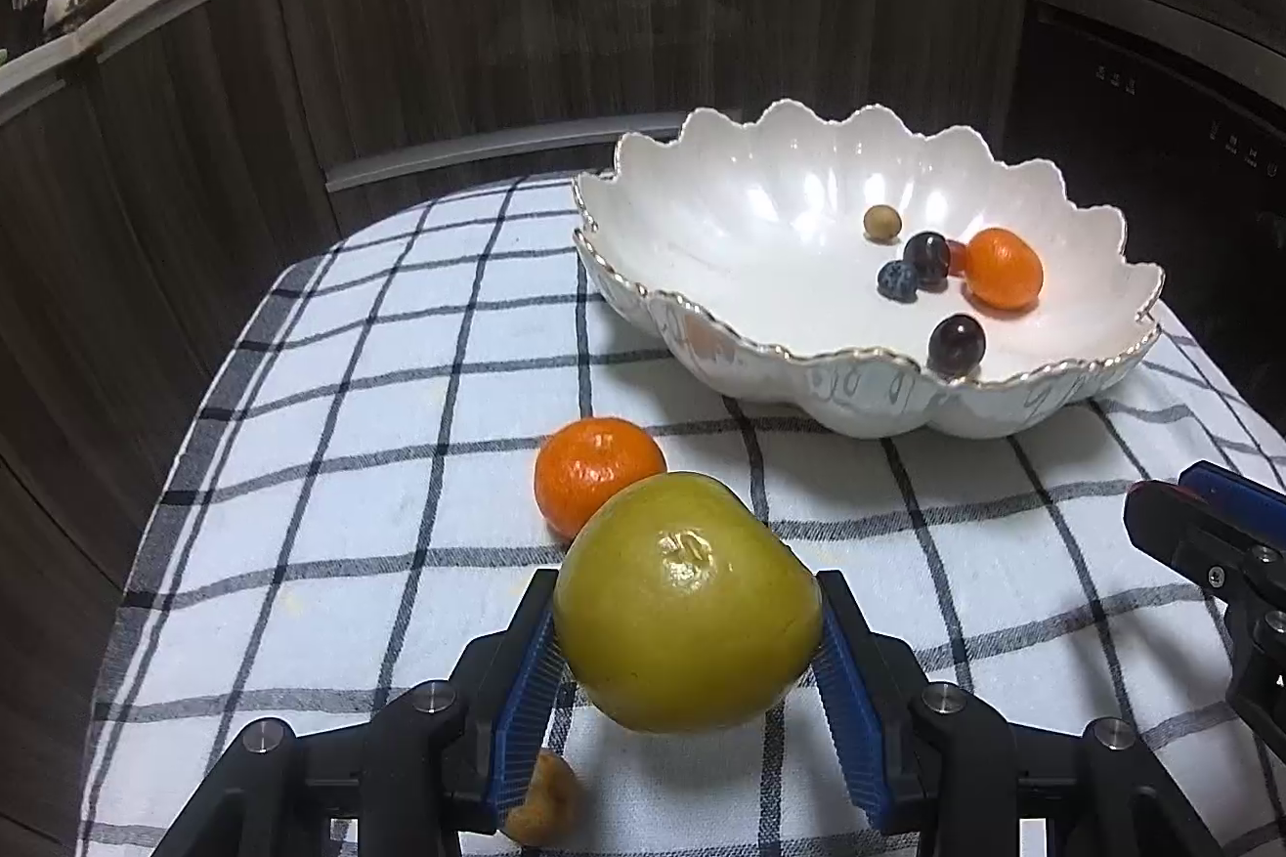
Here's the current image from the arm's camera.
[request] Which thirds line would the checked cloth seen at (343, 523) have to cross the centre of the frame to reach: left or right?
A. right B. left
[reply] A.
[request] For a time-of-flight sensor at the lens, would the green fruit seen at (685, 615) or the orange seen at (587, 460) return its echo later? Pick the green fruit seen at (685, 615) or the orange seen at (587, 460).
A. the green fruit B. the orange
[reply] B.
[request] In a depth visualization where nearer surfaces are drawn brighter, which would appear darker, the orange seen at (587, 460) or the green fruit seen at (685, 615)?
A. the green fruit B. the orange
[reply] B.
